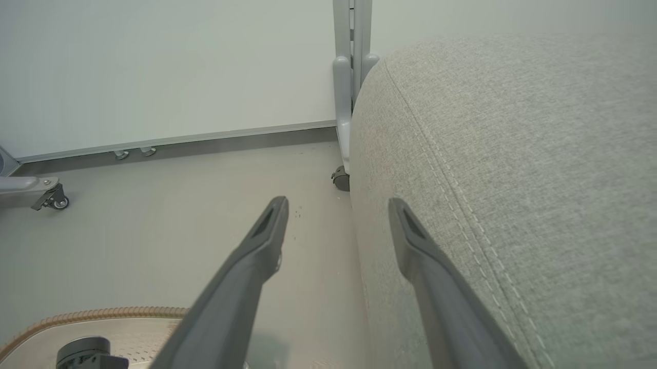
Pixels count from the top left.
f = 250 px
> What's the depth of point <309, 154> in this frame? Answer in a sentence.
The distance from the camera to point <309, 154> comes out to 0.697 meters.
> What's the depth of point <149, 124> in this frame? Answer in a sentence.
The distance from the camera to point <149, 124> comes out to 0.638 meters.
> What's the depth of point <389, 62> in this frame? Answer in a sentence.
The distance from the camera to point <389, 62> comes out to 0.297 meters.
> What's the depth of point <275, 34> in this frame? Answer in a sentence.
The distance from the camera to point <275, 34> comes out to 0.521 meters.
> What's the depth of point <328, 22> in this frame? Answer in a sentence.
The distance from the camera to point <328, 22> comes out to 0.515 meters.
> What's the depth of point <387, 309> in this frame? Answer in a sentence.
The distance from the camera to point <387, 309> comes out to 0.175 meters.
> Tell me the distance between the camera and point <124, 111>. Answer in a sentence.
The distance between the lens and point <124, 111> is 0.609 meters.
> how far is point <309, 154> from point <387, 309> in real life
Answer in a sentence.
Measured point to point, point <387, 309> and point <309, 154> are 0.557 meters apart.
